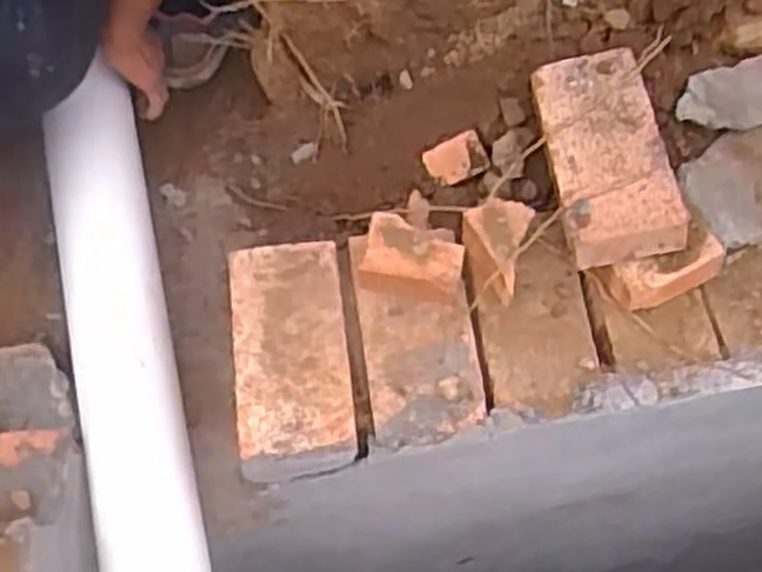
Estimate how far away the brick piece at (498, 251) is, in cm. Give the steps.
Edges: (502, 199), (502, 304)
Actual size ≈ 10.8 cm
Size in pixels = 304 − 199 = 105 px
Focal length ≈ 930 px
Distance = focal length × actual size / size in pixels = 930 × 10.8 / 105 = 95.7 cm
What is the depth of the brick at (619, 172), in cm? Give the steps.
Edges: (587, 55), (634, 259)
Actual size ≈ 21.2 cm
Size in pixels = √((634 − 587)² + (259 − 55)²) = 209 px
Distance = focal length × actual size / size in pixels = 930 × 21.2 / 209 = 94.3 cm
